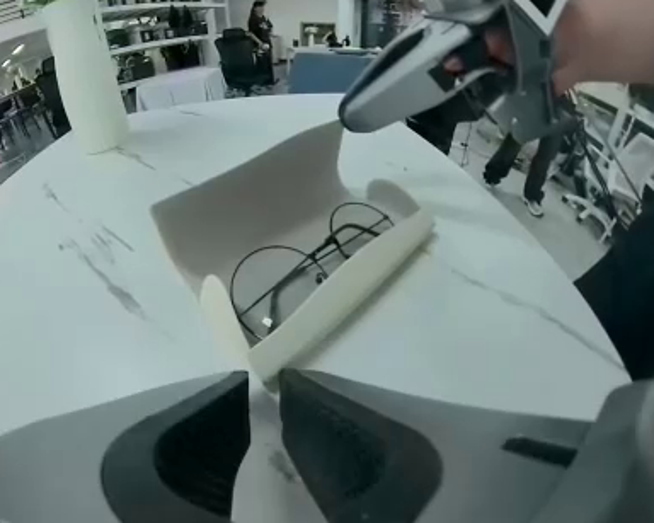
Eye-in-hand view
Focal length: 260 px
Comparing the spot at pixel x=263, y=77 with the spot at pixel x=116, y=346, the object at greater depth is the spot at pixel x=263, y=77.
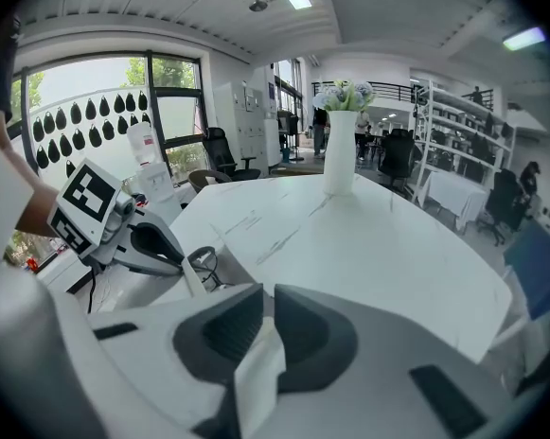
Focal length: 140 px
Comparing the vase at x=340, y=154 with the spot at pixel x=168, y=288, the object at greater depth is the vase at x=340, y=154.
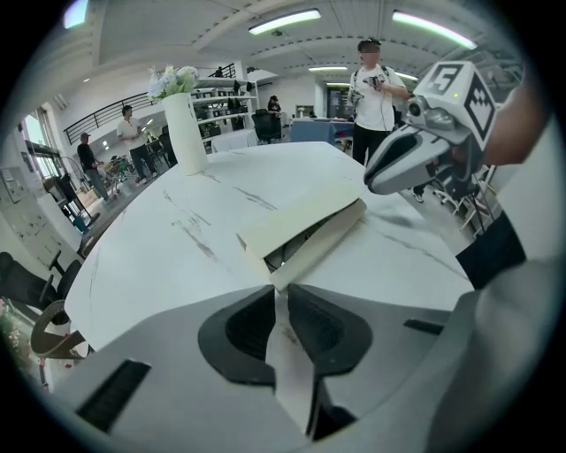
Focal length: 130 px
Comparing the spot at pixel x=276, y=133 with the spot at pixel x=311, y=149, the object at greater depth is the spot at pixel x=276, y=133.
